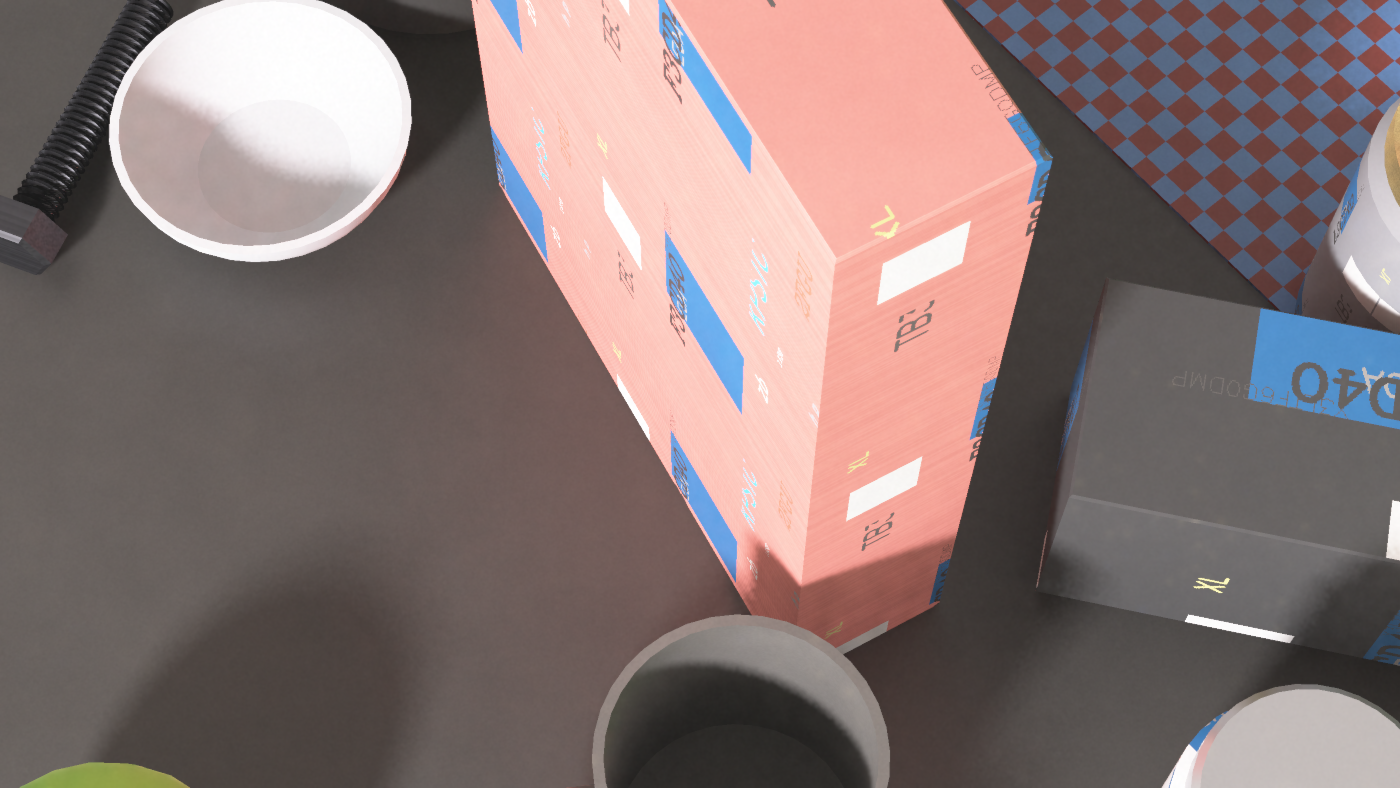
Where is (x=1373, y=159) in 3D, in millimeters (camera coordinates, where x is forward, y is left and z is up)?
(708, -192, 67)

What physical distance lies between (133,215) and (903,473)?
1.019 ft

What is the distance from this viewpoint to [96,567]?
2.521 feet

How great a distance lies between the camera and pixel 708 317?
2.068 feet

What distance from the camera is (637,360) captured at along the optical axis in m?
0.743

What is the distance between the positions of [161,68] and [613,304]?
0.617 feet

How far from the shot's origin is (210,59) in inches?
32.50

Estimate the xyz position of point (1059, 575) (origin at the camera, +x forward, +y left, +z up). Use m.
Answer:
(0.747, -0.108, -0.055)

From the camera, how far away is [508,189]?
81.2 centimetres

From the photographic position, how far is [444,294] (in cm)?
80.8

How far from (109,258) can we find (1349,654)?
414mm

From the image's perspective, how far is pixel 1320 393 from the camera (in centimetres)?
70.6

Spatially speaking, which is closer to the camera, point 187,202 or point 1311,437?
point 1311,437

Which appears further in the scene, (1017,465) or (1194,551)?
(1017,465)

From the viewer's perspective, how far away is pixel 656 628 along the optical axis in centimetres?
76.0

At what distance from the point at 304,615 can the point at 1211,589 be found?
0.274 metres

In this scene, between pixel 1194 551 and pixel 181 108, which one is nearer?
pixel 1194 551
